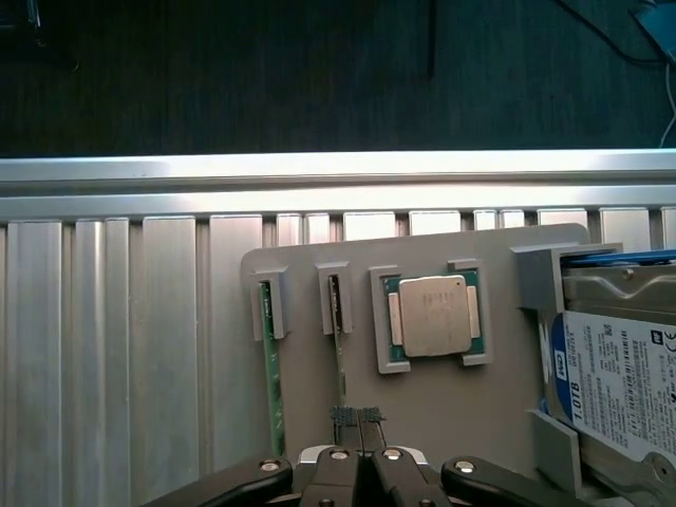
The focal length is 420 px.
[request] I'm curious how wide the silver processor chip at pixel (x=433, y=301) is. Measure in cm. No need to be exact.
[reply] 4 centimetres
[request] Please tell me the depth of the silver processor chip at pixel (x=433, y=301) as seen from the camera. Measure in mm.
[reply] 229 millimetres
